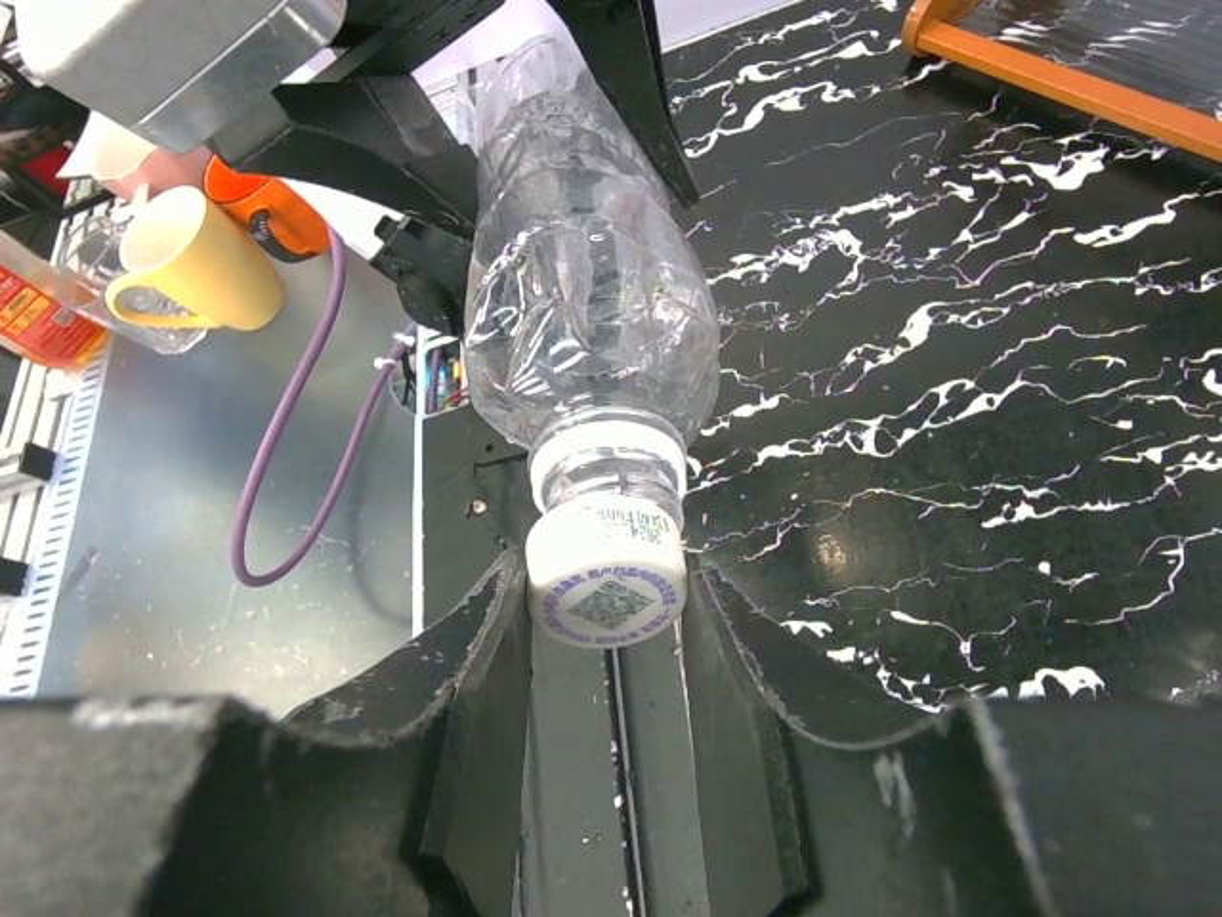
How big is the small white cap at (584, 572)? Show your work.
True size: about 2.7 cm
Endpoints: (529, 577), (683, 565)
Apparent size = sqrt((683 - 529)^2 + (577 - 565)^2) = 154 px
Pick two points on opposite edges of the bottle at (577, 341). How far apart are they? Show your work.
True size: about 5.5 cm
Endpoints: (466, 337), (716, 348)
Apparent size = sqrt((716 - 466)^2 + (348 - 337)^2) = 250 px
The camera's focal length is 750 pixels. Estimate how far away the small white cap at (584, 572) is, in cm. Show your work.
Depth = focal length * true size / apparent size = 750 * 2.7 / 154 = 13.1 cm
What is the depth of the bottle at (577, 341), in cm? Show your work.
Depth = focal length * true size / apparent size = 750 * 5.5 / 250 = 16.5 cm
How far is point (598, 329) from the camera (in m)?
0.153
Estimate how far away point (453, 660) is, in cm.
9.0
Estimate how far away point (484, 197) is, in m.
0.204
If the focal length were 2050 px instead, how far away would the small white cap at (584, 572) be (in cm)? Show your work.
Depth = focal length * true size / apparent size = 2050 * 2.7 / 154 = 35.9 cm
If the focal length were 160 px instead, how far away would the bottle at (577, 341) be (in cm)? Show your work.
Depth = focal length * true size / apparent size = 160 * 5.5 / 250 = 3.5 cm
